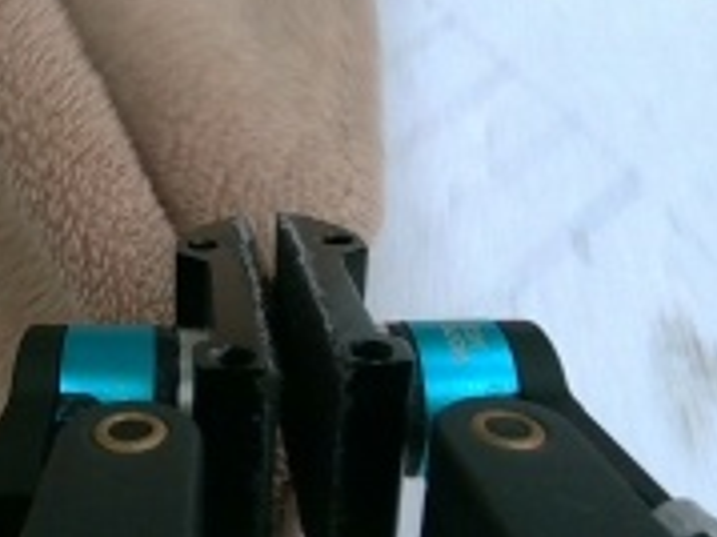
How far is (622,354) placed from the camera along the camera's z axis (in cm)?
19.2

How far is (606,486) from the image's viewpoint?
0.226ft

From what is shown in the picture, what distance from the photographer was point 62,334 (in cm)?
8.4

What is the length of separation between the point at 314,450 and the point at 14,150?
0.061 metres

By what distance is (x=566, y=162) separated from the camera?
0.212 meters

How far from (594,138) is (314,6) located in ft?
0.236

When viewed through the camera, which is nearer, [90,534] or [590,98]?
[90,534]

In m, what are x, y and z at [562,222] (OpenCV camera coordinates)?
(0.043, -0.010, 0.205)

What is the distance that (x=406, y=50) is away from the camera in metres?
0.219

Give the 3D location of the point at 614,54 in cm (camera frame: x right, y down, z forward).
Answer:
(6.1, -5.3, 23.0)

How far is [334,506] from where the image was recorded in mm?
85

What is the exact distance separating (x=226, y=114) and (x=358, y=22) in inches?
2.75

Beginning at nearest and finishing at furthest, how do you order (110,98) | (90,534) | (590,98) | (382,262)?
1. (90,534)
2. (110,98)
3. (382,262)
4. (590,98)

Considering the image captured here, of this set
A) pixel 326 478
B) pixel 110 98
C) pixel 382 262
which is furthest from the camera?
pixel 382 262

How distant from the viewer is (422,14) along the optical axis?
22.6cm

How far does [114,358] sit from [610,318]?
0.443 feet

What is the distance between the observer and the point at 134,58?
0.143 metres

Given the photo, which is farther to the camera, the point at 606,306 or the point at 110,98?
the point at 606,306

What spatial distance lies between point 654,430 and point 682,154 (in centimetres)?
6.9

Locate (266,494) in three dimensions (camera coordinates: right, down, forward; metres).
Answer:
(-0.009, 0.022, 0.084)

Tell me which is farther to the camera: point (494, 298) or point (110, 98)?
point (494, 298)

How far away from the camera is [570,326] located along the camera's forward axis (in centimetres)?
19.3
